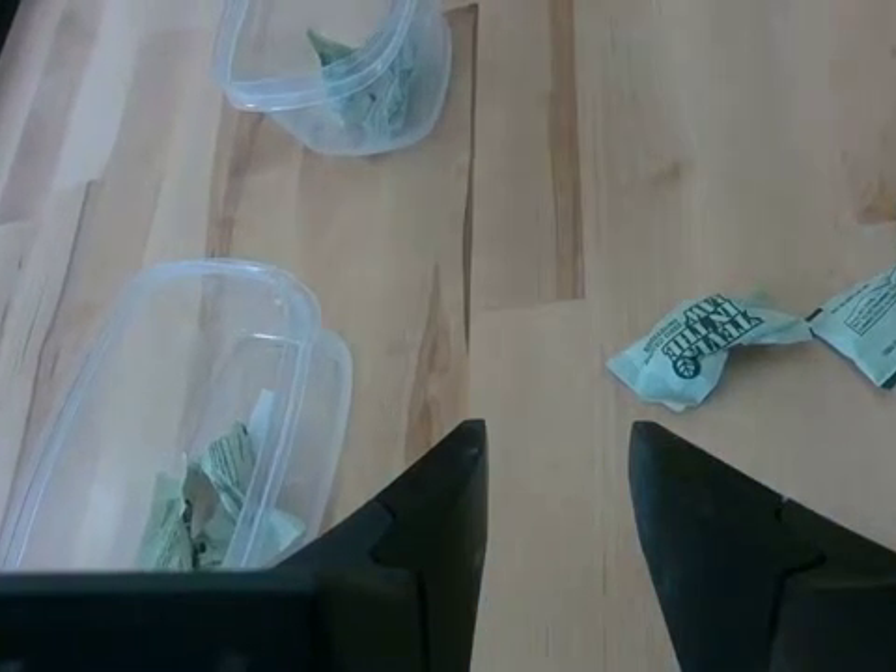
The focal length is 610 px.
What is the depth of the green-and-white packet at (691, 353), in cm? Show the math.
True span ~ 4.7 cm
Opposite edges: (633, 388), (769, 307)
Apparent span = sqrt((769 - 633)**2 + (388 - 307)**2) = 158 px
Distance from the camera = focal length * true span / apparent span = 610 * 4.7 / 158 = 18.1 cm
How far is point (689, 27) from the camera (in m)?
0.232
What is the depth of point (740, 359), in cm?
18.5
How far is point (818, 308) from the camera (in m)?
0.182
